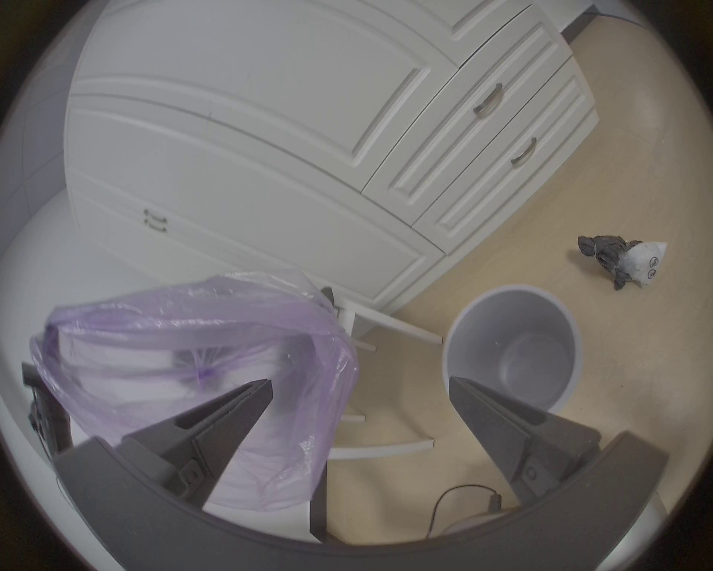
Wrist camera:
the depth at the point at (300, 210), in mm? Around 507 millimeters.
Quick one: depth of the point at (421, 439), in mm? Maybe 495 millimeters.
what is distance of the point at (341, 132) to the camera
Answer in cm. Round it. Looks like 37 centimeters.
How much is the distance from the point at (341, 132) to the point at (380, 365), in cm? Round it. Roughly 86 centimeters in a straight line.
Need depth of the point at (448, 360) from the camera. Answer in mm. Approximately 322 millimeters.
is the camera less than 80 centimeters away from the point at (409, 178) yes
